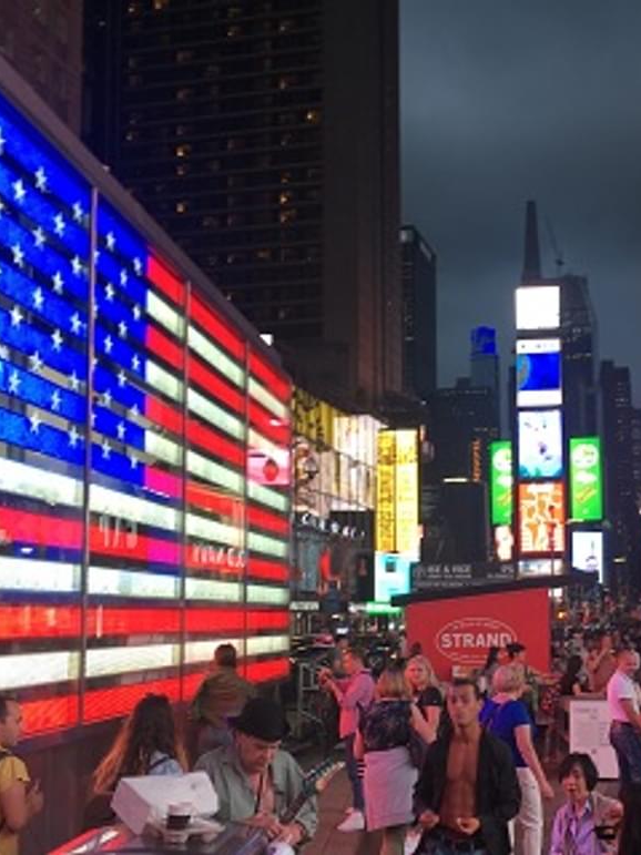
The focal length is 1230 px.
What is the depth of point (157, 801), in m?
4.020
